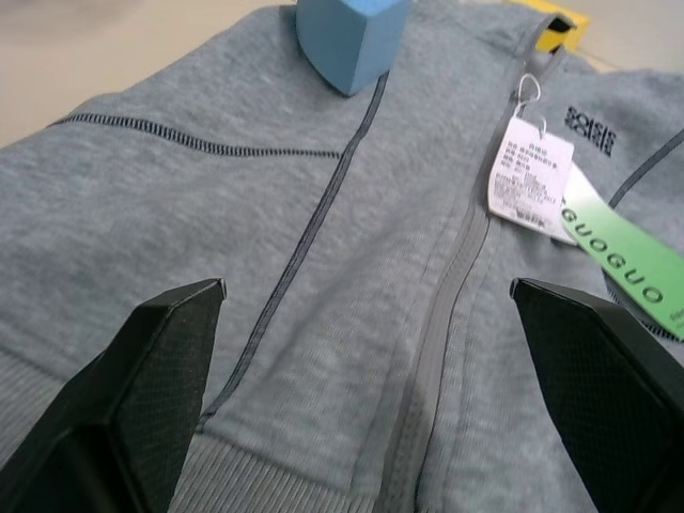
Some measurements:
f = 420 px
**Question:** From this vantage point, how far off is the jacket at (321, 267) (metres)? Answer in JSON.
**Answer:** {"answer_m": 0.155}

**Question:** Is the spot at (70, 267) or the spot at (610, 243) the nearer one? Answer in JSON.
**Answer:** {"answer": "spot at (70, 267)"}

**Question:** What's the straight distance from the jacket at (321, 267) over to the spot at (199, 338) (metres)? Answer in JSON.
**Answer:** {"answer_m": 0.075}

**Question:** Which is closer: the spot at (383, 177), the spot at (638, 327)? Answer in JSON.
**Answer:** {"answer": "spot at (638, 327)"}

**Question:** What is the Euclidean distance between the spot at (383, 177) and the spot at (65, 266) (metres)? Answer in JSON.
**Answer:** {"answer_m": 0.131}

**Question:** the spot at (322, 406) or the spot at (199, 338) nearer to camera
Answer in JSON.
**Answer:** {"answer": "spot at (199, 338)"}

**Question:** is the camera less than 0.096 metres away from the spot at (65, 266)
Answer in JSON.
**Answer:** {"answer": false}

